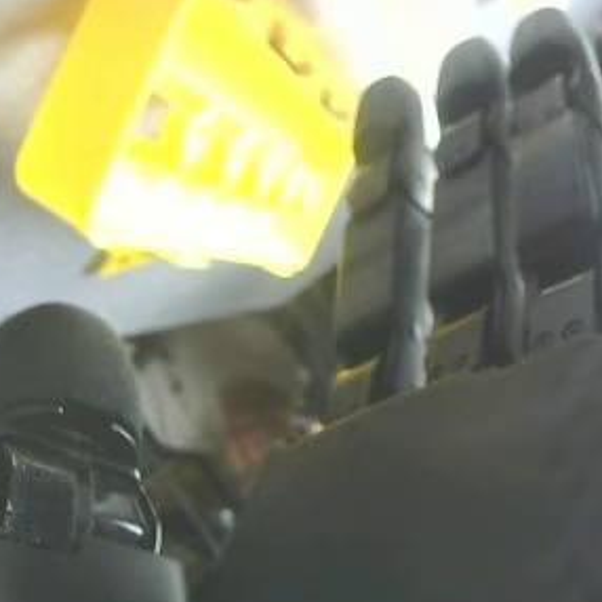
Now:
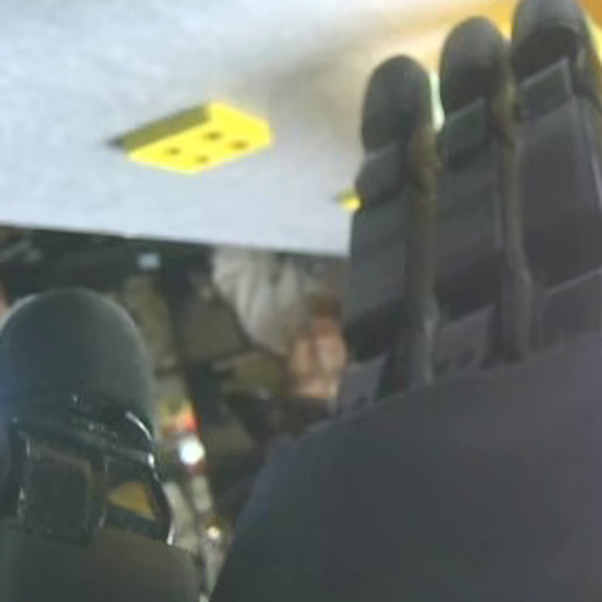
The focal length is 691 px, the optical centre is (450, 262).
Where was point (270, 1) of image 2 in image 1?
out of view
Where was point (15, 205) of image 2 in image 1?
out of view
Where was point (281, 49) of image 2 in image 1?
out of view
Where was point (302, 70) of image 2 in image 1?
out of view
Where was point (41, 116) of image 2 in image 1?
out of view
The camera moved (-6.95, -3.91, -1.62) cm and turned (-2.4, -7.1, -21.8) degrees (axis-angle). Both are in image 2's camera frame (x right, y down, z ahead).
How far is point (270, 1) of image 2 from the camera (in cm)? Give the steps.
Same point in image 1: out of view, so can't triangulate
Estimated depth: about 20.5 cm
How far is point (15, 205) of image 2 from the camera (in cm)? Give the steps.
Same point in image 1: out of view, so can't triangulate
Estimated depth: about 29.3 cm
